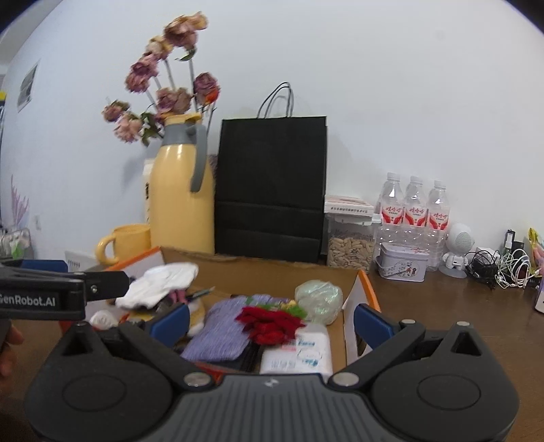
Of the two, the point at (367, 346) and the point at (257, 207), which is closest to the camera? The point at (367, 346).
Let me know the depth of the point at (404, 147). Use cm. Around 53.1 cm.
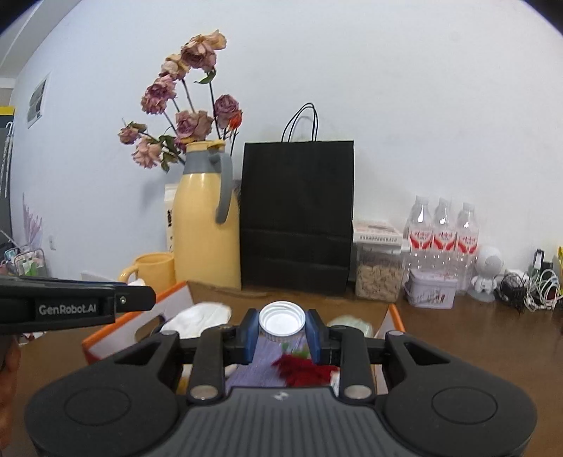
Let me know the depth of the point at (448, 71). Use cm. Around 44.1 cm.
